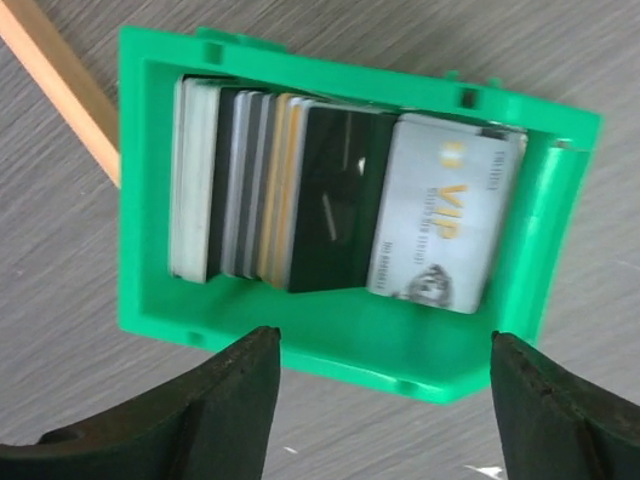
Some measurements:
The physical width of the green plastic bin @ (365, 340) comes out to 11.8 centimeters.
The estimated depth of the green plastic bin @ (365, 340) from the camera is 23.2 centimeters.
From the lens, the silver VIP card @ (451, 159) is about 23.9 centimeters away.
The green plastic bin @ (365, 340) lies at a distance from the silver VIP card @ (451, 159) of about 9.0 centimeters.
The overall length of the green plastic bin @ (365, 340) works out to 18.3 centimeters.
